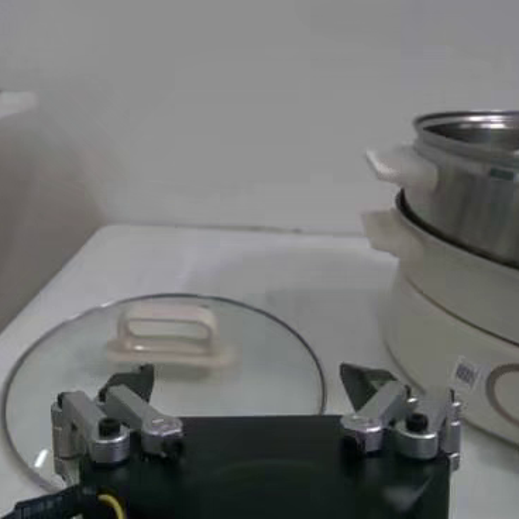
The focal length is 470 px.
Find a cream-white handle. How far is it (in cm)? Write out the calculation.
Pixel: (399, 167)
Edge pixels: (370, 164), (436, 169)
Apparent span = sqrt((436 - 370)^2 + (169 - 164)^2) = 66 px
Real span ≈ 5.0 cm
Distance = focal length * real span / apparent span = 470 * 5.0 / 66 = 35.6 cm
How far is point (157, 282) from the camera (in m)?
0.589
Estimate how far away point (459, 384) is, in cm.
36.3
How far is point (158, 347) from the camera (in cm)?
41.2
